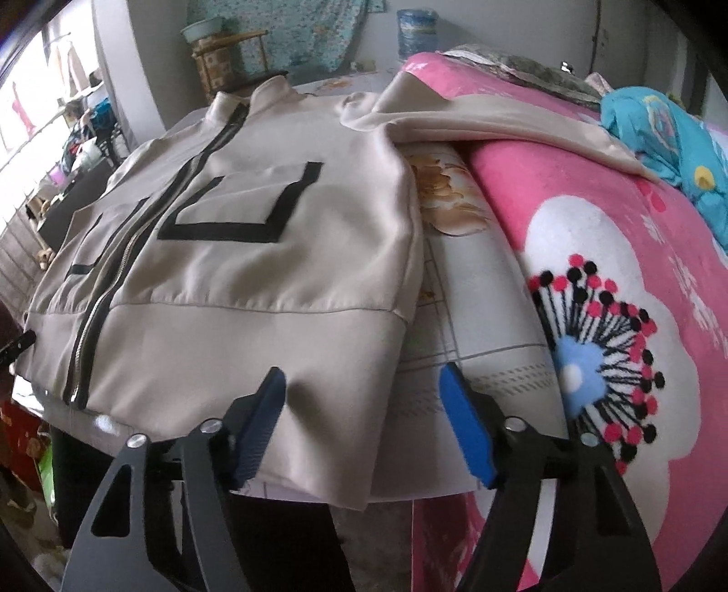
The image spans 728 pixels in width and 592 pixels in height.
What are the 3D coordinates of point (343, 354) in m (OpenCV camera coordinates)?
(-0.009, 0.023, 0.127)

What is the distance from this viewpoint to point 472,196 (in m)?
0.196

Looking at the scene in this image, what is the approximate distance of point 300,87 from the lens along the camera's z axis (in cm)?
53.9

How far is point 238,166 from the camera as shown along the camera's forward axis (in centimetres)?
26.8

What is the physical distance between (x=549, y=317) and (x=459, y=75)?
0.514m

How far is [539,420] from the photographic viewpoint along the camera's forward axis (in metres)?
0.104

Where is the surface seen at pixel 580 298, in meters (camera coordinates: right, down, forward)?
(0.131, -0.003, 0.133)

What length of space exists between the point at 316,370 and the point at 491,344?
0.085 metres

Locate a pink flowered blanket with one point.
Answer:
(614, 273)

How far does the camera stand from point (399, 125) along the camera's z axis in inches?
8.82

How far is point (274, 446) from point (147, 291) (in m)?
0.152

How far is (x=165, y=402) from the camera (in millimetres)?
127

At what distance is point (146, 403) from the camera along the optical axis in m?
0.126

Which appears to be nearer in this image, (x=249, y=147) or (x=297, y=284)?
(x=297, y=284)

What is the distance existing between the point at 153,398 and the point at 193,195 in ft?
0.663

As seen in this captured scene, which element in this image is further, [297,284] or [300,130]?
[300,130]

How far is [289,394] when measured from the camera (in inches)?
4.87

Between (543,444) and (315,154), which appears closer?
(543,444)
